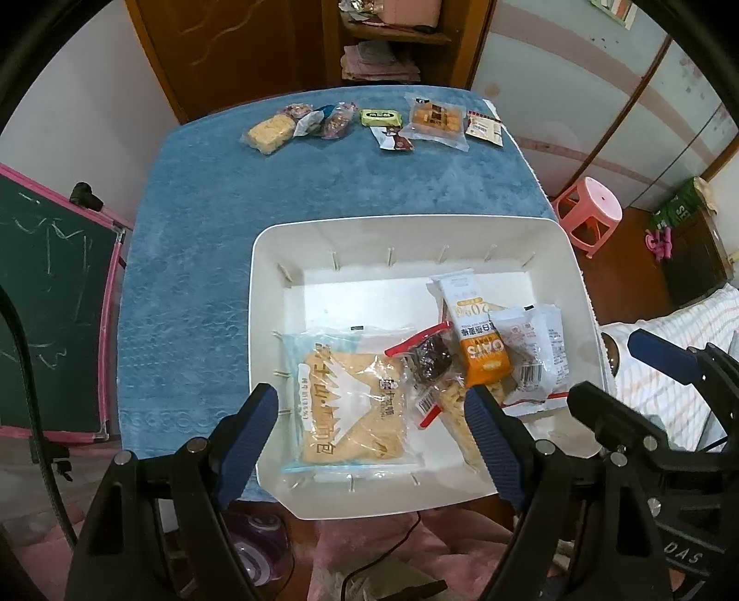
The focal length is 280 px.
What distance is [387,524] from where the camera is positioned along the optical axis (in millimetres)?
377

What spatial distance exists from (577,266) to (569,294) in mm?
31

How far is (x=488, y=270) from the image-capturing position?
0.32 metres

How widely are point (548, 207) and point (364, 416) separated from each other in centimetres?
40.2

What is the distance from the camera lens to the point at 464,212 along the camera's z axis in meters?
0.34

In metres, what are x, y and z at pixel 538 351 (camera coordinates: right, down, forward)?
(0.153, 0.034, 0.221)

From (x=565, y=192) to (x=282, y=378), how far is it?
1.47 meters

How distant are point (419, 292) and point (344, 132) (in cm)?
28.7

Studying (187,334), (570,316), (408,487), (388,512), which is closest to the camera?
(388,512)

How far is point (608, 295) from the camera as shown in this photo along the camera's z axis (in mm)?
1075

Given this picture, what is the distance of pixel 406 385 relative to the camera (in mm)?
257

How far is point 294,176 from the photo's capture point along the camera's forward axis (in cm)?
35.4

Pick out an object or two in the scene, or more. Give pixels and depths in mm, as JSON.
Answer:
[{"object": "oat bar", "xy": [481, 342], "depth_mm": 250}]

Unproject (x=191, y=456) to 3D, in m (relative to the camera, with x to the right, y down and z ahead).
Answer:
(-0.054, 0.043, 0.067)

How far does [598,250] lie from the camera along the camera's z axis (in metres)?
1.14

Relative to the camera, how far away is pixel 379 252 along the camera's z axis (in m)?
0.29

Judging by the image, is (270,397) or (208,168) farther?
(208,168)

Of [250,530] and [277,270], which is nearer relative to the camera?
[277,270]
